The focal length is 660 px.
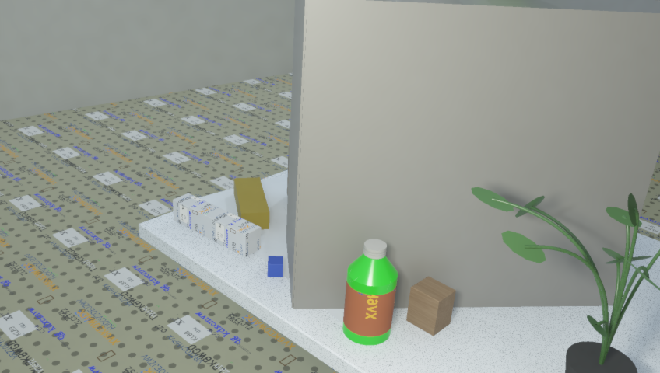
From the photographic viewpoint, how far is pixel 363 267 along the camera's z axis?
868 millimetres

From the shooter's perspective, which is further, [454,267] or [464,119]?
[454,267]

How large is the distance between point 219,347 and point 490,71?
1.351m

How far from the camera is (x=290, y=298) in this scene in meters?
0.992

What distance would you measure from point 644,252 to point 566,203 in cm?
35.0

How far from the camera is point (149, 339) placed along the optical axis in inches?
75.96

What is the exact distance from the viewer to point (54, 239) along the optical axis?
239.3 centimetres

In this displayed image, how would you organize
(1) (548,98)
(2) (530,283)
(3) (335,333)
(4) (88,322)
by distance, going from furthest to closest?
(4) (88,322) → (2) (530,283) → (3) (335,333) → (1) (548,98)

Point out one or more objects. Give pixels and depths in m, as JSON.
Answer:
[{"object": "bottle", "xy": [370, 296], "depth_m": 0.867}, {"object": "block", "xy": [251, 201], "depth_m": 1.190}]

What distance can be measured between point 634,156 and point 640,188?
53mm

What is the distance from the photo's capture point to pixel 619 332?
3.167ft

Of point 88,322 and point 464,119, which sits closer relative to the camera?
point 464,119

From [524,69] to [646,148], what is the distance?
0.222 metres

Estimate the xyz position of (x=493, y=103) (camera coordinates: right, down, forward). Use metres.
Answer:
(0.212, -0.107, 0.855)

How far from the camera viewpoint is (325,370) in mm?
1859

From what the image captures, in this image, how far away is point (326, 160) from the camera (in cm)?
86.6

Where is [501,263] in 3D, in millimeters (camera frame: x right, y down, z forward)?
(251, 113, 967)

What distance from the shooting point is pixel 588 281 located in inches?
39.28
